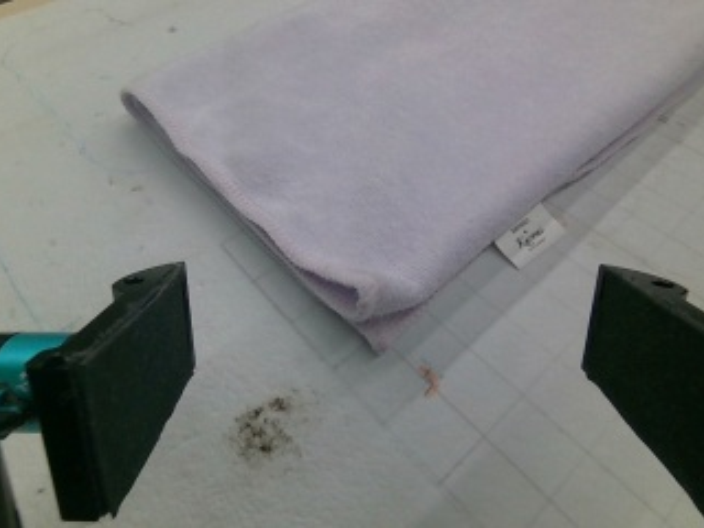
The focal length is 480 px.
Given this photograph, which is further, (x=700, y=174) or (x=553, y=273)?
(x=700, y=174)

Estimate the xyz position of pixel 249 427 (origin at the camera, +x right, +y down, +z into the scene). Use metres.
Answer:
(-0.032, 0.051, 0.148)

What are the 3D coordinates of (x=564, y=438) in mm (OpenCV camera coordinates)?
(65, 54, 147)

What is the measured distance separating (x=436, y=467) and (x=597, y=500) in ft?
0.149

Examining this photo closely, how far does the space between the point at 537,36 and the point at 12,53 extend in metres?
0.306

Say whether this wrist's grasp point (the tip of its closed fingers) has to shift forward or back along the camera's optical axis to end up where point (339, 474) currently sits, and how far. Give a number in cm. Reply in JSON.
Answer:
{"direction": "forward", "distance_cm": 2.7}

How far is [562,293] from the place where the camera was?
0.178 metres

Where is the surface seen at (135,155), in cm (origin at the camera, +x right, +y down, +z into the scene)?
(-10.3, -5.2, 22.5)

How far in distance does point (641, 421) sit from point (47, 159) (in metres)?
0.253

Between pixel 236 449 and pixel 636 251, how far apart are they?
166 mm

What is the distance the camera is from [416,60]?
9.50 inches

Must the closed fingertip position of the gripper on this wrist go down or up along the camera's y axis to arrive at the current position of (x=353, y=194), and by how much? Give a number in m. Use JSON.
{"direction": "up", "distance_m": 0.035}

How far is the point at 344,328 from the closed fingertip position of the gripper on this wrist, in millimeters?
58

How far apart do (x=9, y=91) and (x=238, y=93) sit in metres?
0.140

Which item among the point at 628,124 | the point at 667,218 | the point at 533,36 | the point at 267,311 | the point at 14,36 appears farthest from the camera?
the point at 14,36

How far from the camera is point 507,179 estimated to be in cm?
19.3

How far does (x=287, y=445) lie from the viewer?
145mm

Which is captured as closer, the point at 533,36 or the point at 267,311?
the point at 267,311

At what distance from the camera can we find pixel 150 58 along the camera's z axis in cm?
27.6

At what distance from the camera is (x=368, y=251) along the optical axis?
17.0 centimetres

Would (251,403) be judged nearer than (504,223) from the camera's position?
Yes

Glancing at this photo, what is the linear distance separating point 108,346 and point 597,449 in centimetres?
14.0

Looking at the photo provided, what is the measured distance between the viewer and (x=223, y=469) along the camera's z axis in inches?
5.54

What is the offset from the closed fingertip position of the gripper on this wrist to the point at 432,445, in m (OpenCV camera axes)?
(0.017, 0.048, 0.032)

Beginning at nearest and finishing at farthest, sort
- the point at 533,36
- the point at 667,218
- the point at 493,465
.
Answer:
the point at 493,465 < the point at 667,218 < the point at 533,36

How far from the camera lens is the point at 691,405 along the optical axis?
7.3 centimetres

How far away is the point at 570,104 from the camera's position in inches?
8.80
